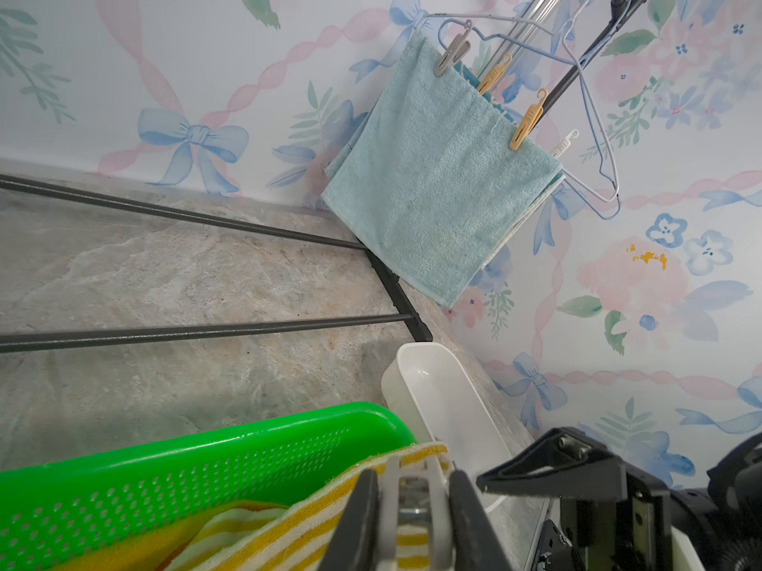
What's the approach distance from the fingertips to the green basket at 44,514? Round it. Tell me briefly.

5 centimetres ahead.

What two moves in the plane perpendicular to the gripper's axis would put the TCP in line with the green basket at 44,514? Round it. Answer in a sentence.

Move the gripper 21 centimetres to the left and 9 centimetres down.

